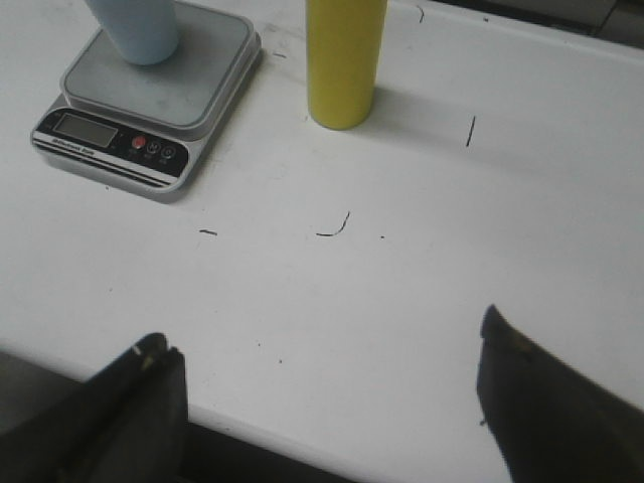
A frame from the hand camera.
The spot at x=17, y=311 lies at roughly 387mm from the camera.
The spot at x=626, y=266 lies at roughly 415mm from the camera.
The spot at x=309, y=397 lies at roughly 361mm from the camera.
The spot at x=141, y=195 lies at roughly 436mm from the camera.
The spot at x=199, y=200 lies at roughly 436mm from the camera.
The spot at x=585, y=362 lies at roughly 377mm from the camera.
